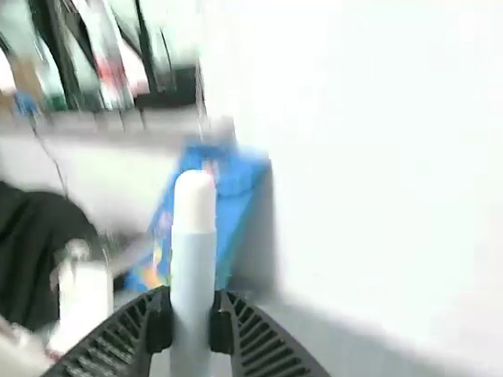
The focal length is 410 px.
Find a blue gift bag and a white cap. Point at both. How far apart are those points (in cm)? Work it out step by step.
Blue gift bag: pixel (238, 172), depth ~ 66.2 cm
White cap: pixel (195, 192), depth ~ 11.5 cm
Difference in the image plane ~ 7.6 cm
Depth difference = 66.2 - 11.5 = 54.7 cm
Distance = sqrt(difference in the image plane**2 + depth difference**2) = sqrt(7.6**2 + 54.7**2) = 55.2 cm
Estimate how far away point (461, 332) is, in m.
0.468
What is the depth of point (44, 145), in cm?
142.7
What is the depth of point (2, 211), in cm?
98.9
